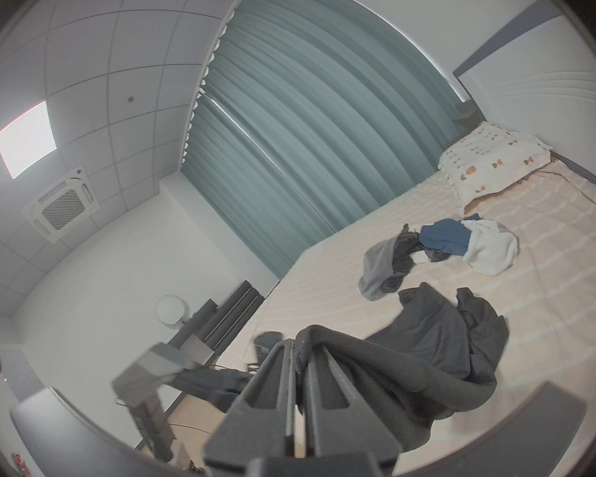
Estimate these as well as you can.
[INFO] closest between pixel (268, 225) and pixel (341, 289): Pixel (341, 289)
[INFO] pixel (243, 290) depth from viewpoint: 2.84 m
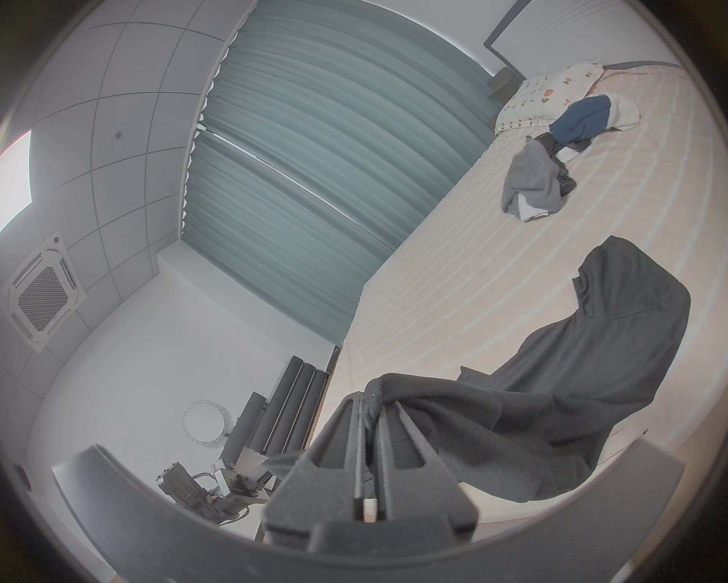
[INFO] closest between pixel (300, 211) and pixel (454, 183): Pixel (454, 183)
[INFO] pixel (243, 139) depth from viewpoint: 1.38 m
